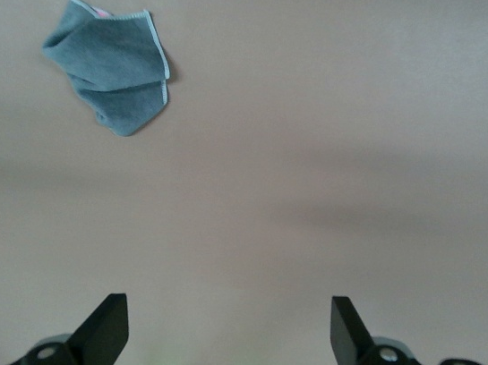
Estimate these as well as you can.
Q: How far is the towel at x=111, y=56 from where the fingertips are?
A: Approximately 0.405 m
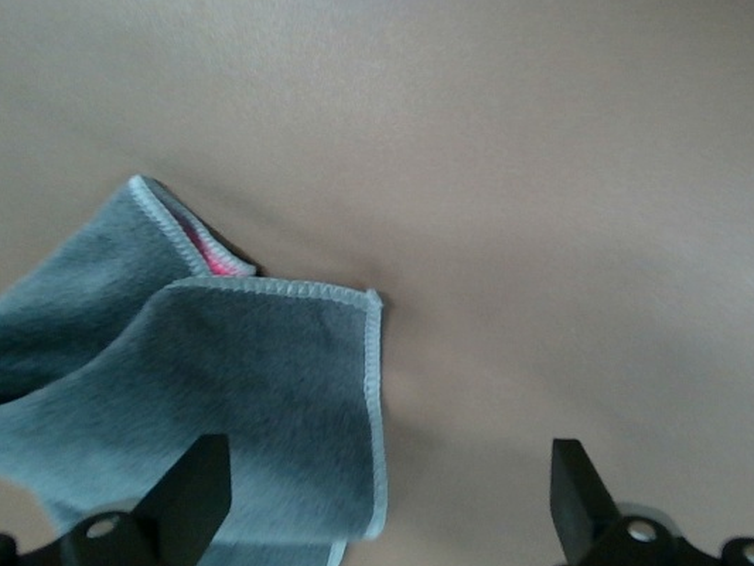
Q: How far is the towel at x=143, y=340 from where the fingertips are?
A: Approximately 0.092 m
